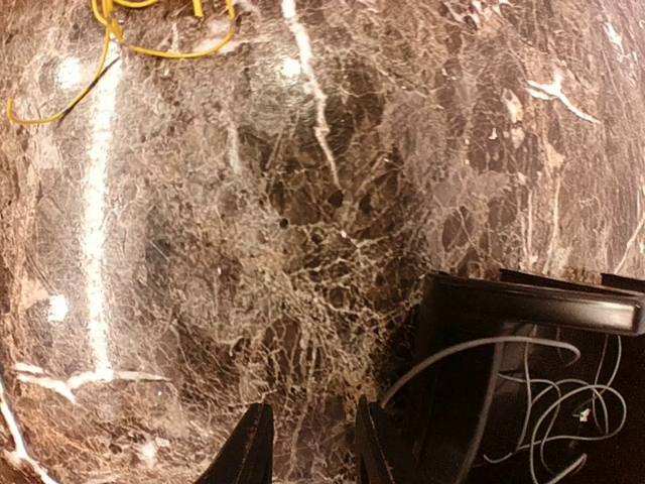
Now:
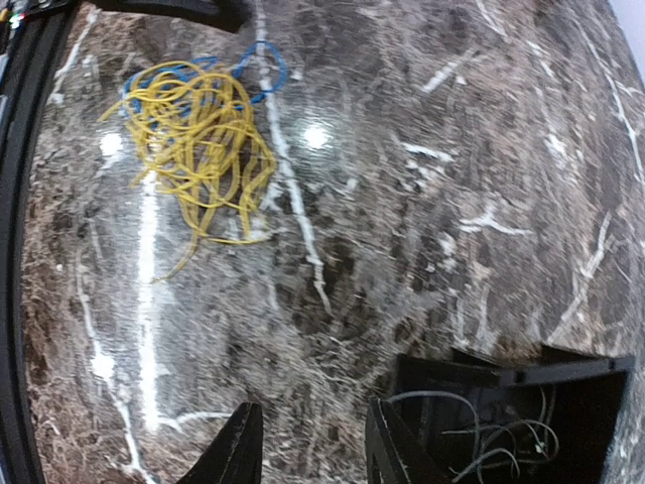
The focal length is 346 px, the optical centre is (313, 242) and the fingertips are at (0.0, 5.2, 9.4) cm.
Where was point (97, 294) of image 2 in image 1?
out of view
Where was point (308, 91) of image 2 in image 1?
out of view
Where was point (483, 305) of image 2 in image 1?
[555, 206]
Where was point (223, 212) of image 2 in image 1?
[161, 13]
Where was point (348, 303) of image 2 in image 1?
[370, 169]
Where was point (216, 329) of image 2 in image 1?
[127, 211]
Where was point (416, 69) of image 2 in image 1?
out of view
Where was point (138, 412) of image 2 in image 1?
[11, 368]
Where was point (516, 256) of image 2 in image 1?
[587, 148]
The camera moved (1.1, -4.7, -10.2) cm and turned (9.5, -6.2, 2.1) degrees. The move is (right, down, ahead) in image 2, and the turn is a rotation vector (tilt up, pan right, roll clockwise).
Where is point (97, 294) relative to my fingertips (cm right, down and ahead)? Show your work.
Match in image 1: out of view, so can't triangulate
Depth by eye ~ 21.1 cm
Right of the camera ~ -15.3 cm
Down from the camera ~ 3.7 cm
From the fingertips = (right, down, depth) - fingertips = (-15.3, 3.7, 21.1) - (0.0, 5.2, 9.4) = (-15.3, -1.5, 11.7) cm
Between the fingers? no
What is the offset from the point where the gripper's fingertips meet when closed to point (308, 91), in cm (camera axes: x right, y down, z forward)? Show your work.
Match in image 1: out of view, so can't triangulate
Depth by eye ~ 24.1 cm
Right of the camera ~ -0.3 cm
Down from the camera ~ -11.3 cm
From the fingertips = (right, down, depth) - fingertips = (-0.3, -11.3, 24.1) - (0.0, 5.2, 9.4) = (-0.3, -16.5, 14.7) cm
Between the fingers? no
